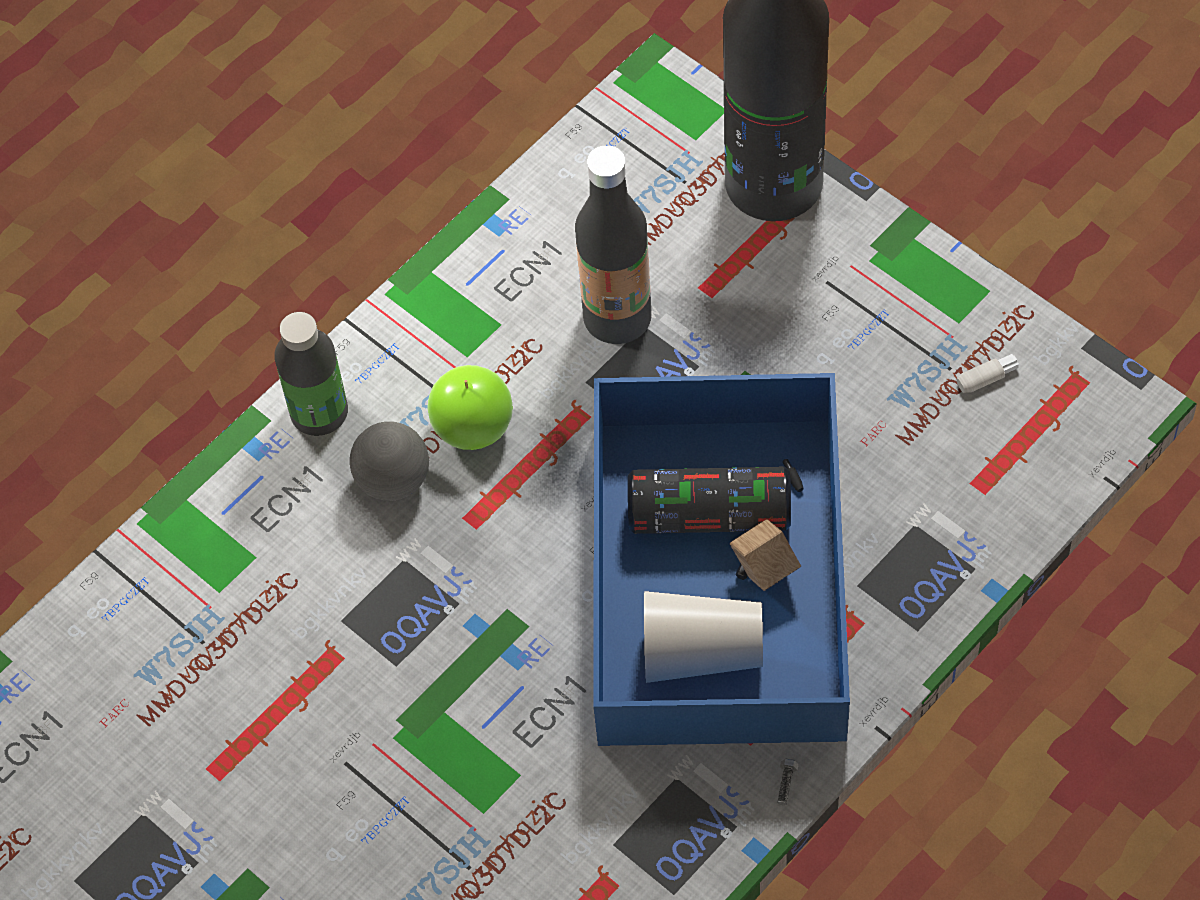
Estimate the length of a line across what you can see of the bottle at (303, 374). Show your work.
Actual size ≈ 5.0 cm
Opposite edges: (280, 381), (338, 366)
Apparent size = √((338 - 280)² + (381 - 366)²) = 60 px
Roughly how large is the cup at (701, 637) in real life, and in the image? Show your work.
Actual size ≈ 9.4 cm
Opposite edges: (644, 637), (762, 637)
Apparent size = 762 - 644 = 118 px
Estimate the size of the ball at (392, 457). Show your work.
Actual size ≈ 6.6 cm
Opposite edges: (361, 489), (417, 433)
Apparent size = √((417 - 361)² + (489 - 433)²) = 79 px
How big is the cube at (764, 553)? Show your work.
Actual size ≈ 4.8 cm
Opposite edges: (749, 530), (781, 579)
Apparent size = √((781 - 749)² + (579 - 530)²) = 59 px
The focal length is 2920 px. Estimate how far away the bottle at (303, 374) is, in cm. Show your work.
Depth = focal length × actual size / apparent size = 2920 × 5.0 / 60 = 243.3 cm
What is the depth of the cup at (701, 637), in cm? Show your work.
Depth = focal length × actual size / apparent size = 2920 × 9.4 / 118 = 232.6 cm
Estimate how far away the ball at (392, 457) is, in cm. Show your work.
Depth = focal length × actual size / apparent size = 2920 × 6.6 / 79 = 243.9 cm
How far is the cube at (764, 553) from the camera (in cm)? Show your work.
Depth = focal length × actual size / apparent size = 2920 × 4.8 / 59 = 237.6 cm
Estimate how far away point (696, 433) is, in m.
2.481
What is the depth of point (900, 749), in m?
3.350
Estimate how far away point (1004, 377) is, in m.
2.498
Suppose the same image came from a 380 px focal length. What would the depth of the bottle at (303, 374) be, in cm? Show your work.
Depth = focal length × actual size / apparent size = 380 × 5.0 / 60 = 31.7 cm
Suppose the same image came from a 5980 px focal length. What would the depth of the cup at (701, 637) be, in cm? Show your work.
Depth = focal length × actual size / apparent size = 5980 × 9.4 / 118 = 476.4 cm
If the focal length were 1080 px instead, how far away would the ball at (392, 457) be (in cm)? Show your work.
Depth = focal length × actual size / apparent size = 1080 × 6.6 / 79 = 90.2 cm
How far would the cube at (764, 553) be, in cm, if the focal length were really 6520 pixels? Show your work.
Depth = focal length × actual size / apparent size = 6520 × 4.8 / 59 = 530.4 cm
